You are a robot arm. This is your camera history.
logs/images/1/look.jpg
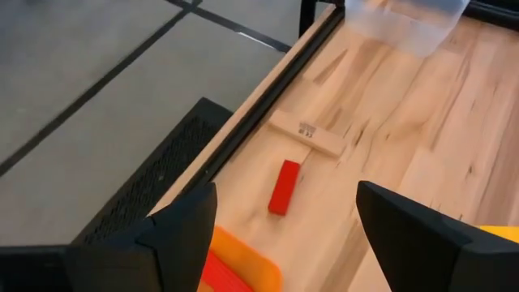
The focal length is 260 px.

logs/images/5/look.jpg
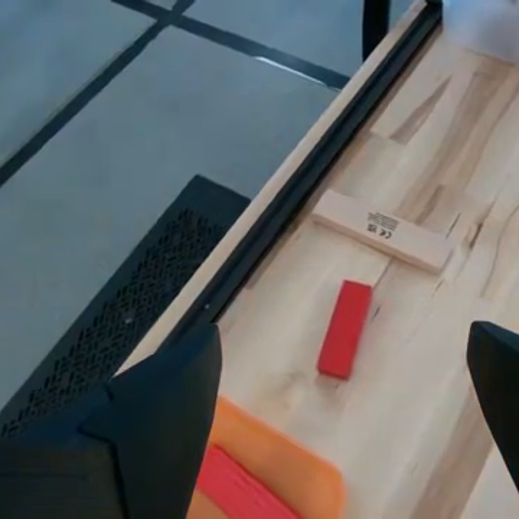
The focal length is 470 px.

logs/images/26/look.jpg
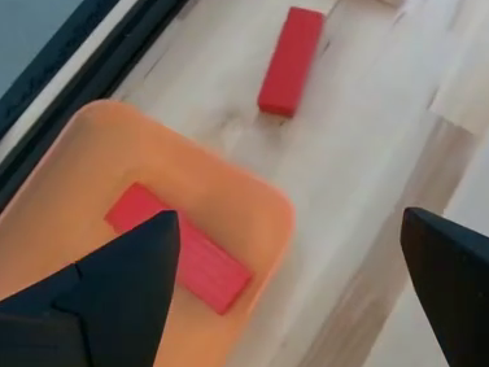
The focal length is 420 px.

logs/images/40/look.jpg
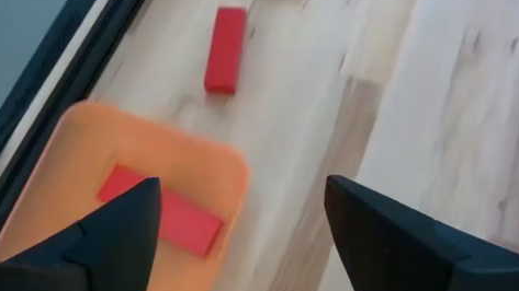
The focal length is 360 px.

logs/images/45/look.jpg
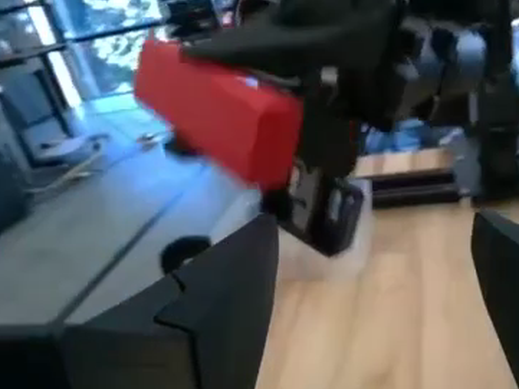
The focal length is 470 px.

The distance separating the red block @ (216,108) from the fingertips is 0.063m.
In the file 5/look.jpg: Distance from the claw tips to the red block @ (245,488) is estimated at 0.250m.
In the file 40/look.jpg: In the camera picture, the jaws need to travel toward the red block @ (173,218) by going down.
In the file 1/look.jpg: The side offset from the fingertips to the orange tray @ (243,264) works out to 0.034m left.
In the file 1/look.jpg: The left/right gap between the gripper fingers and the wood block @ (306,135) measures 0.057m right.
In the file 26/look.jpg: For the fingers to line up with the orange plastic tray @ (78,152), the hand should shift 0.104m left.
